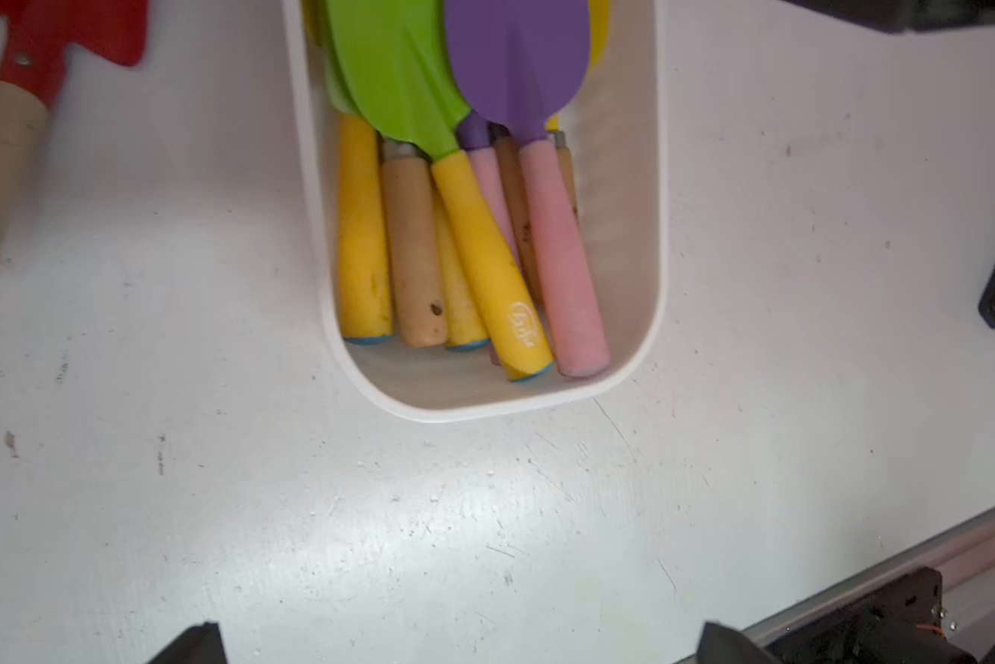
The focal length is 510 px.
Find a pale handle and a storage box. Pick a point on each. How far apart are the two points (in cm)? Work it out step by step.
Pale handle: pixel (571, 308), depth ≈ 23.1 cm
Storage box: pixel (447, 399), depth ≈ 21.8 cm
Difference across the image ≈ 6.8 cm
Depth difference = 23.1 - 21.8 = 1.3 cm
Straight-line distance = √(difference across the image² + depth difference²) = √(6.8² + 1.3²) = 6.9 cm
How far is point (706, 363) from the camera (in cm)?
34.3
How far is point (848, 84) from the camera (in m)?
0.362
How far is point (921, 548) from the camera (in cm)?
45.5
